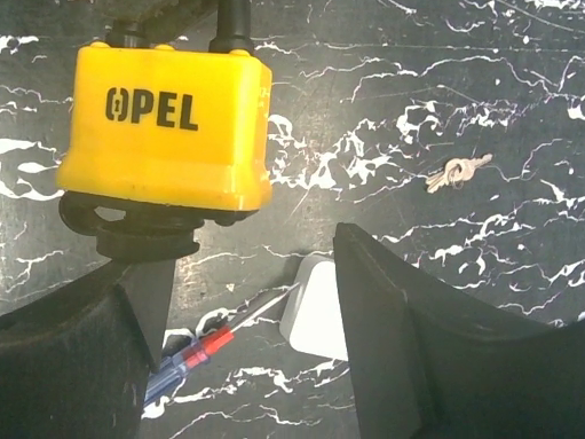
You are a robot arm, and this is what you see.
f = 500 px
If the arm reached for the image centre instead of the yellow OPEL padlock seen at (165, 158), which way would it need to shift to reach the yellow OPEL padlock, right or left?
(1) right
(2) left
2

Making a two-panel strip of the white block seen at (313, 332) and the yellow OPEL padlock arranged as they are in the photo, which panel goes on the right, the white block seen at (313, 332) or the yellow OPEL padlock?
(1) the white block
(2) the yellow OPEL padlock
1

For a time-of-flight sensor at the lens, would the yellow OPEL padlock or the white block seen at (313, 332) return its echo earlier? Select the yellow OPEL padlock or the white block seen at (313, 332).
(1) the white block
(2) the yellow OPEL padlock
2

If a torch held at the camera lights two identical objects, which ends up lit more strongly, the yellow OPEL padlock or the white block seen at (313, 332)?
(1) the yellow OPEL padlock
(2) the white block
1

